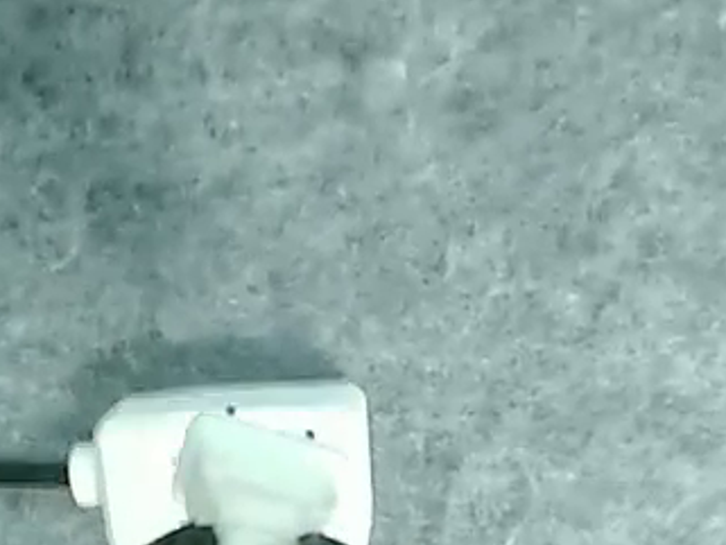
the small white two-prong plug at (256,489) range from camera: 140 mm.
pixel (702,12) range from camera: 183 mm.
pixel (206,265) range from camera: 191 mm.
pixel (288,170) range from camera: 188 mm.
